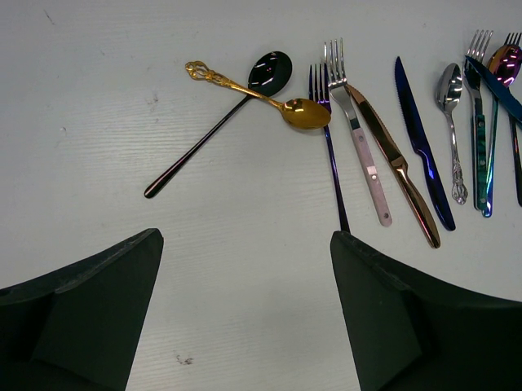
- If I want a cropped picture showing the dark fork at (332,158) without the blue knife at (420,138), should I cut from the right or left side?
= right
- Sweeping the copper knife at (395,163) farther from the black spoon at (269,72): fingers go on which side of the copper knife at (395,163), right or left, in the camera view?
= left
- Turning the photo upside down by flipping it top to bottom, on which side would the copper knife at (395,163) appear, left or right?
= right
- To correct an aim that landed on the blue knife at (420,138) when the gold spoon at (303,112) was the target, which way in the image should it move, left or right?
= left
